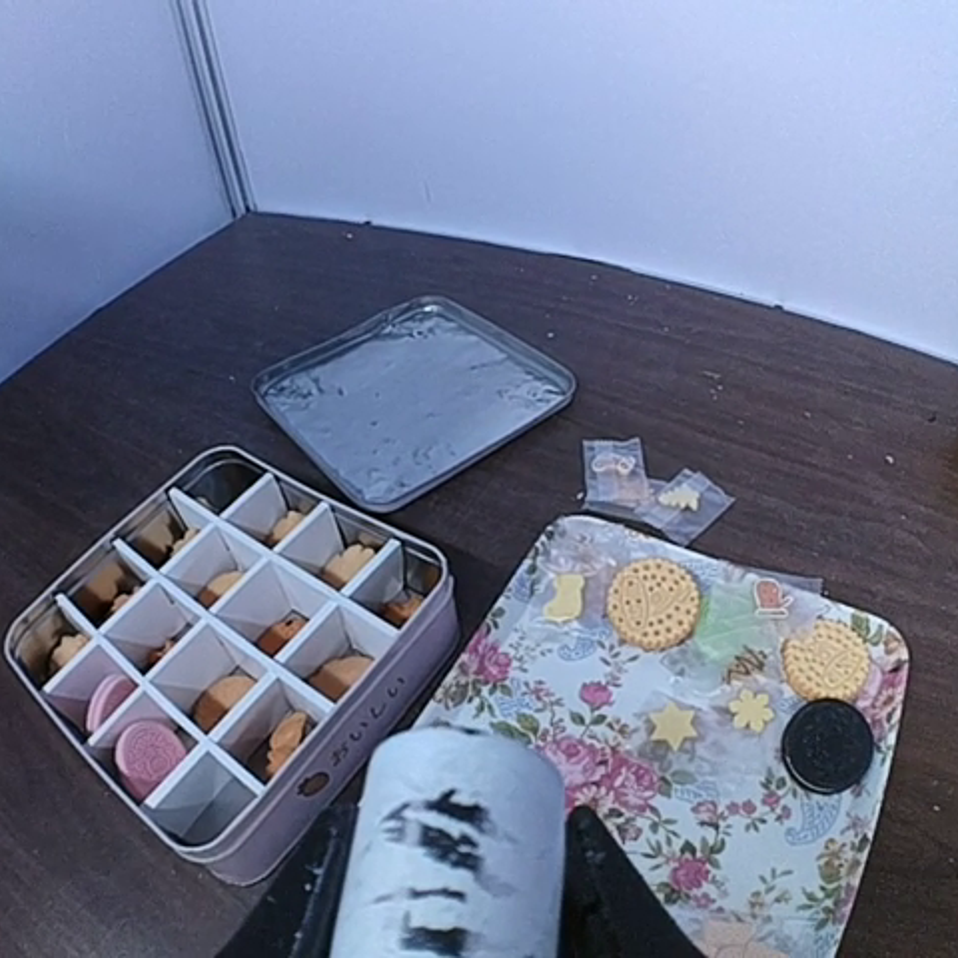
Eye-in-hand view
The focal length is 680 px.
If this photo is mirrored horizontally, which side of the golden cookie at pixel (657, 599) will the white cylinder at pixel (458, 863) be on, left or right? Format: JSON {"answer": "right"}
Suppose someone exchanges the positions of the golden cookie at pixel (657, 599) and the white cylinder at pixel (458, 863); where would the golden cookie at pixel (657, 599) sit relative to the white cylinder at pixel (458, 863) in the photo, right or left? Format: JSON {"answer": "left"}
